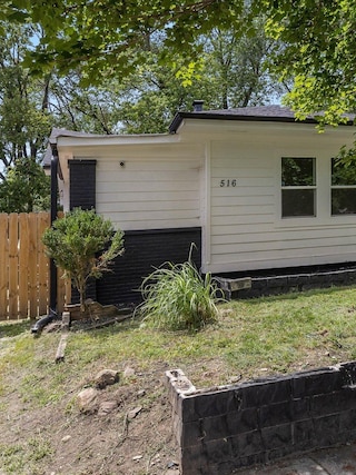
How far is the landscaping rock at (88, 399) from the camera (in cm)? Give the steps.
Opposite edges: (86, 388), (86, 410)
Physical span ≈ 17.7 cm
Span in pixels = 410 - 388 = 22 px
Focal length ≈ 390 px
Distance from the camera = focal length × physical span / span in pixels = 390 × 17.7 / 22 = 313.8 cm
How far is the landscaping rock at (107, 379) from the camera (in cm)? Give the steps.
Opposite edges: (94, 383), (119, 372)
Physical span ≈ 23.5 cm
Span in pixels = √((119 - 94)² + (383 - 372)²) = 27 px
Distance from the camera = focal length × physical span / span in pixels = 390 × 23.5 / 27 = 339.4 cm
